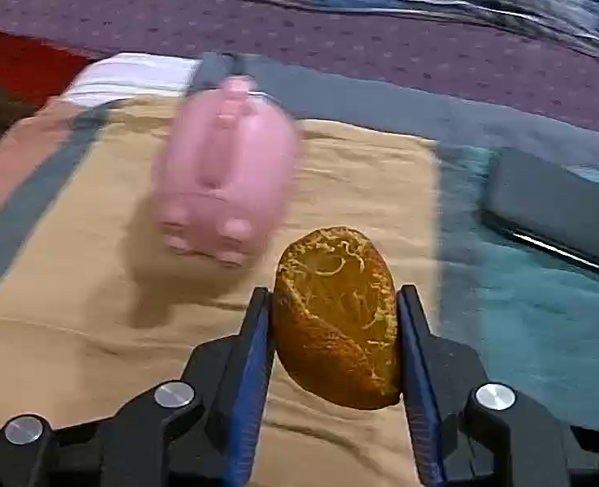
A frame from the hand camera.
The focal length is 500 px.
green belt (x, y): not in view
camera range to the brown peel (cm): 11.3
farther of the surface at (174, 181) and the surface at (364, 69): surface at (364, 69)
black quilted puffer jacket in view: false
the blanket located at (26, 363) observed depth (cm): 20.3
